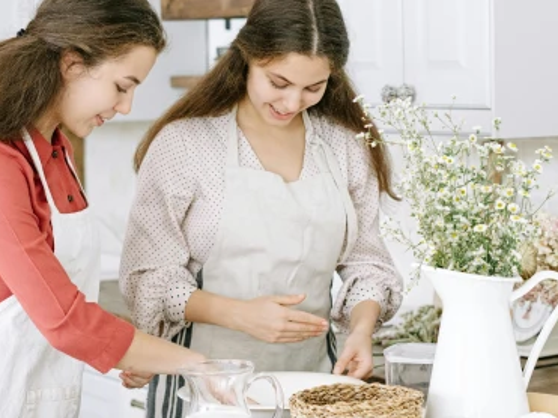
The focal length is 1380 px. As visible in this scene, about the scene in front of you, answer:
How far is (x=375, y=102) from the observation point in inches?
139

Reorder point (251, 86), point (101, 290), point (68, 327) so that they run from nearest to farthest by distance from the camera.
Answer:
point (68, 327) < point (251, 86) < point (101, 290)

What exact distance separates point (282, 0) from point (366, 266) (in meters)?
0.60

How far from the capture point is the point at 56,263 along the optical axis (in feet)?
7.52

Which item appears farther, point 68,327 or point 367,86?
point 367,86

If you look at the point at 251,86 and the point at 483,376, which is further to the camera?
the point at 251,86

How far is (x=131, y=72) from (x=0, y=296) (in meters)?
0.46

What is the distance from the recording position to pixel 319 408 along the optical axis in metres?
2.22

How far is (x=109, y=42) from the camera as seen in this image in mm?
2404

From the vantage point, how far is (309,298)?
9.55ft

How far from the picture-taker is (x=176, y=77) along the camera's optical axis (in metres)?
4.59

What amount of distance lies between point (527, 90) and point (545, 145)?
478 millimetres

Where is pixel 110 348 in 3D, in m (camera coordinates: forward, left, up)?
(2.32, 0.28, -0.23)

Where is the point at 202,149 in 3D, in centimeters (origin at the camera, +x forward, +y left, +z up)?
(282, 16, 12)

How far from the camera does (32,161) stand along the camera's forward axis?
2.44 meters

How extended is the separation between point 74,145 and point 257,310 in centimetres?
274

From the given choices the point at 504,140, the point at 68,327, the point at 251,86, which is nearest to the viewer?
the point at 68,327

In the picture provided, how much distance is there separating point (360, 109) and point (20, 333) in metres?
0.92

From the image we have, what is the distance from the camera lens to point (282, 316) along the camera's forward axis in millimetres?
2586

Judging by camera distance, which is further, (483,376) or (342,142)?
(342,142)

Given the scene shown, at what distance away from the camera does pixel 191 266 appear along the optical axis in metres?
2.84

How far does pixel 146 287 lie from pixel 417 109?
68cm

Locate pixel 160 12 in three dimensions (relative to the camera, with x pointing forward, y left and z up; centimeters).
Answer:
(434, 37, 61)
